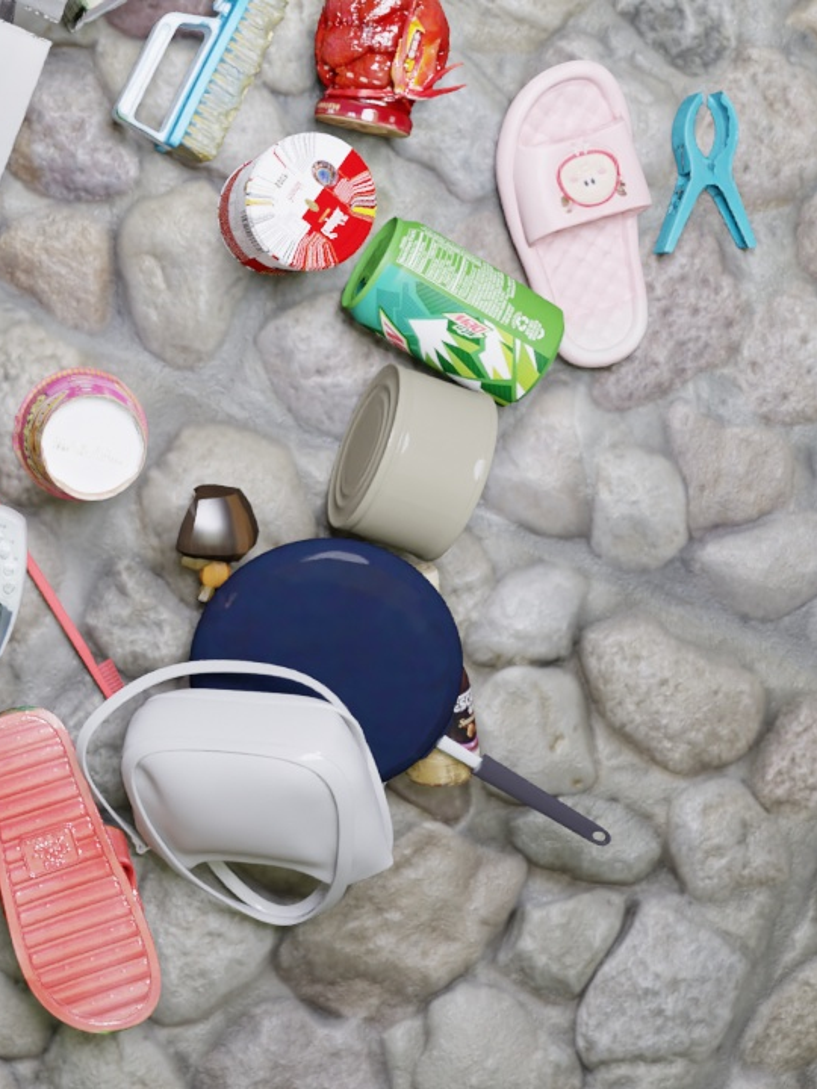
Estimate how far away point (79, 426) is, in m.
0.909
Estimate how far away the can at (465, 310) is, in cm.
99.9
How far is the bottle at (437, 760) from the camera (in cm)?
105.6
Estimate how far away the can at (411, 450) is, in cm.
99.1
